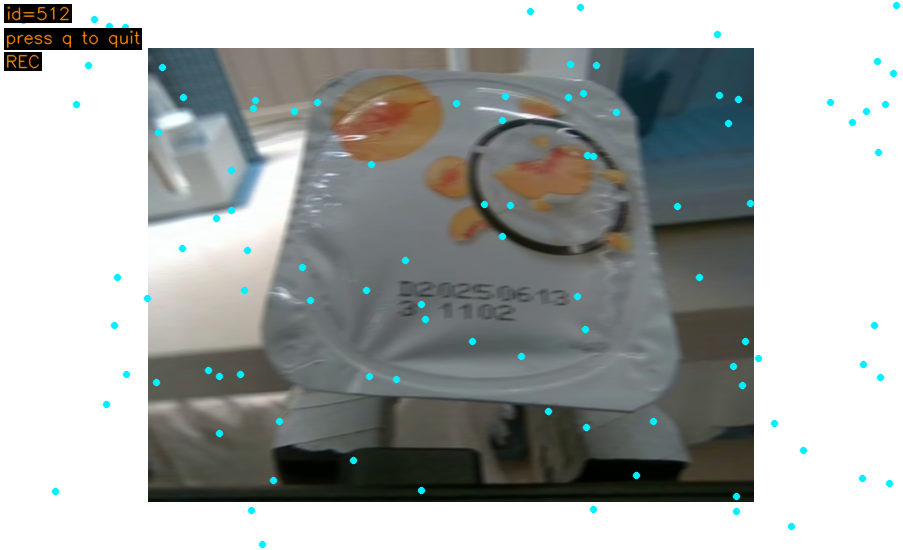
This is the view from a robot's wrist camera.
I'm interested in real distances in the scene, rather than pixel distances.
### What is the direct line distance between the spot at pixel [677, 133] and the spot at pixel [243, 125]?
about 678 mm

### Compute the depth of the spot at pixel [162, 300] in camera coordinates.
about 483 mm

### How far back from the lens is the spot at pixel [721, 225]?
about 492 mm

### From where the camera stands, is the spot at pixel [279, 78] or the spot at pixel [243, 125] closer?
the spot at pixel [243, 125]

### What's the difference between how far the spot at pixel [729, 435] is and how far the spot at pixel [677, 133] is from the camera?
about 245 mm

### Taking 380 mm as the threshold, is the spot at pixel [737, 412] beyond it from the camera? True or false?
true

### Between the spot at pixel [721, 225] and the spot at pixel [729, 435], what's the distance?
about 513 mm

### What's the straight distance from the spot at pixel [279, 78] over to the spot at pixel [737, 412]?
about 1103 mm

